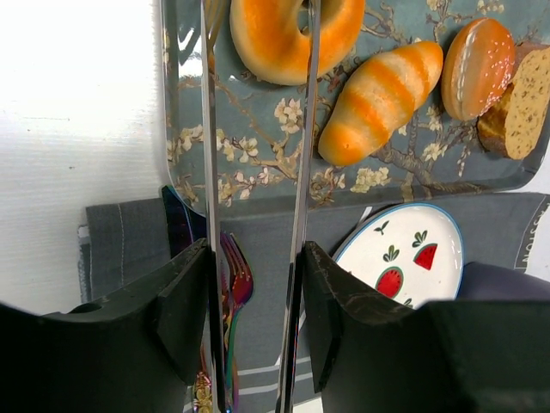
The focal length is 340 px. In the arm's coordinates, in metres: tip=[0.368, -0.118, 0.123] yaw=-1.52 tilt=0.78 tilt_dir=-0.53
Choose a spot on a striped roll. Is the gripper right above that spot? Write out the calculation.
Striped roll: pixel (378, 99)
Where the gripper would land: (195, 202)
Gap right in the image ≈ 0.131 m
Gap up in the image ≈ 0.070 m
Image right, in the arm's axes = (cos(yaw), sin(yaw)) = (cos(-1.52), sin(-1.52)) = (0.051, -0.999)
Image up, in the arm's axes = (-sin(yaw), cos(yaw)) = (0.999, 0.051)
Move = gap right · image right + gap up · image up = 0.131 · (0.051, -0.999) + 0.070 · (0.999, 0.051) = (0.077, -0.127) m
Target = tip + move = (0.368, -0.118) + (0.077, -0.127) = (0.445, -0.245) m
Distance to move = √(0.077² + (-0.127)²) = 0.149 m
Lined up (within 0.02 m)? 0.149 ≥ 0.02, so no
